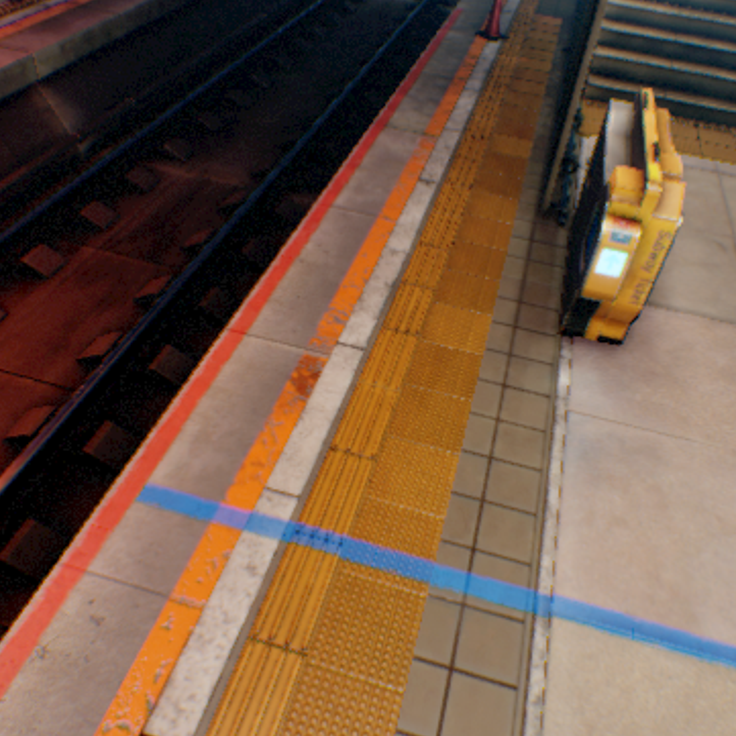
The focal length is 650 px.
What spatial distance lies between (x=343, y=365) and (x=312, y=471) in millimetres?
962

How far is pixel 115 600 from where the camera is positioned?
3.39 m

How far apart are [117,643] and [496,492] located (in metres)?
2.22

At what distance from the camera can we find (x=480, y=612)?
11.3ft

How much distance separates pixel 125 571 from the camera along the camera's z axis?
11.5 ft

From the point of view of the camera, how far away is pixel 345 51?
13.0 m

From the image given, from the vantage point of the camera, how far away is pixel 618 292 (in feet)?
15.0

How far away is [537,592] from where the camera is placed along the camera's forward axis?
3.55 meters

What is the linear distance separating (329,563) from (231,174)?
22.6ft

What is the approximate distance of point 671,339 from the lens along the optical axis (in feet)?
16.9

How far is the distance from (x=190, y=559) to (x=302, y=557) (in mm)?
599

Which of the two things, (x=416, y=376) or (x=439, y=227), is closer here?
(x=416, y=376)

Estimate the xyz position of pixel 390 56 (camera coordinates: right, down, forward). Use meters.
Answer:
(0.46, -6.05, 12.48)

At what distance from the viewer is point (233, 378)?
180 inches

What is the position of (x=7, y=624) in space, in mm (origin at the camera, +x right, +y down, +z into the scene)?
(-2390, 1705, 4497)

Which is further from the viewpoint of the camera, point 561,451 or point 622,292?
point 622,292

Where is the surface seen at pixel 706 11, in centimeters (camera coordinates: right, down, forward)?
(477, -502, 886)

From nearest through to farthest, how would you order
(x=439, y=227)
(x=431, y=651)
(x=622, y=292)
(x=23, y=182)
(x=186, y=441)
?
1. (x=431, y=651)
2. (x=186, y=441)
3. (x=622, y=292)
4. (x=439, y=227)
5. (x=23, y=182)

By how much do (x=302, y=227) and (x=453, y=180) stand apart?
186 cm

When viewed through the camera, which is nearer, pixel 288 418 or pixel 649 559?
pixel 649 559

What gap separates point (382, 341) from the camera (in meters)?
4.92

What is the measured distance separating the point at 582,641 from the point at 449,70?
8254 mm

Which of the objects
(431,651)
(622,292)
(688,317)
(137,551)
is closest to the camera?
(431,651)
